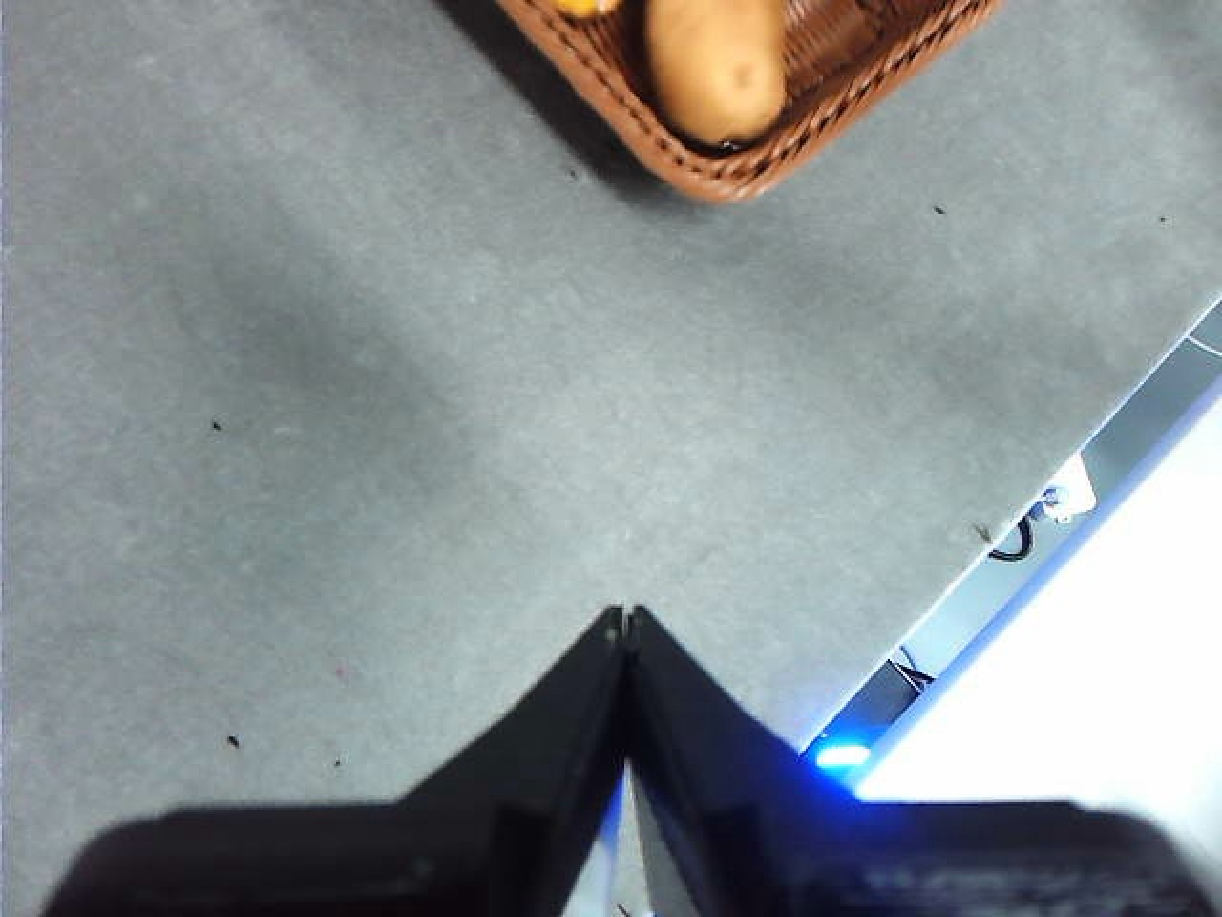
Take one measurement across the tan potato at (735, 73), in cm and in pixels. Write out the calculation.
Actual size ≈ 6.0 cm
Opposite edges: (648, 73), (785, 73)
Size in pixels = 785 - 648 = 137 px
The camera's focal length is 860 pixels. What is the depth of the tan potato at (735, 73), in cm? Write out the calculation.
Distance from the camera = focal length · actual size / size in pixels = 860 · 6.0 / 137 = 37.7 cm
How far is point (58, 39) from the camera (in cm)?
38.2
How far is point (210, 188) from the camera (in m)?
0.375
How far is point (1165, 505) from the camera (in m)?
0.404
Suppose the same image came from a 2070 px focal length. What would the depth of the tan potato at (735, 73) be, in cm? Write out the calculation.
Distance from the camera = focal length · actual size / size in pixels = 2070 · 6.0 / 137 = 90.7 cm
